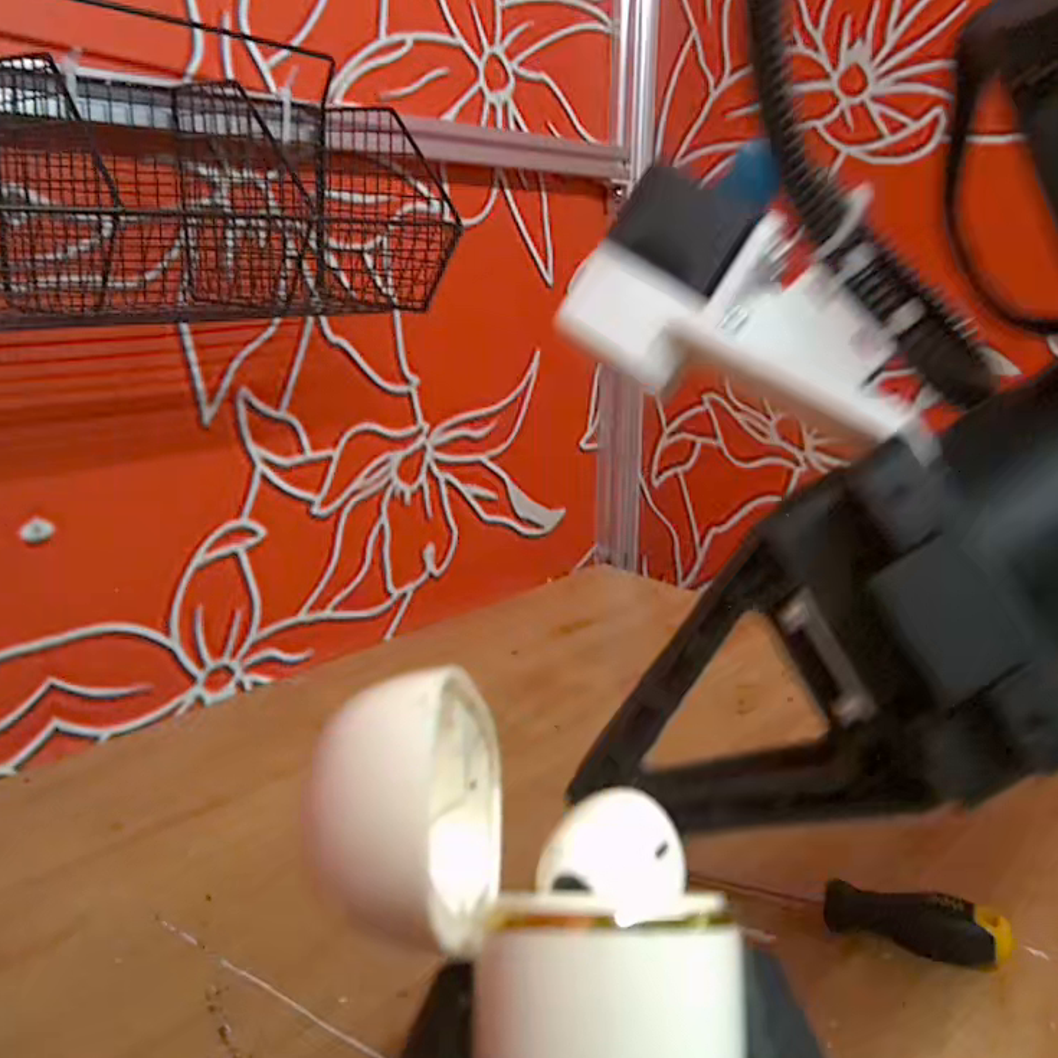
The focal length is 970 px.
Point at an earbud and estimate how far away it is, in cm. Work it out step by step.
Location: (618, 858)
Edge pixels: (555, 830), (686, 869)
Apparent size = sqrt((686 - 555)**2 + (869 - 830)**2) = 137 px
True size ~ 1.1 cm
Distance from the camera = focal length * true size / apparent size = 970 * 1.1 / 137 = 7.8 cm
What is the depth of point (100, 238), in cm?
61.9
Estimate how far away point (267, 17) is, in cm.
68.8
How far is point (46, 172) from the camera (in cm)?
58.9
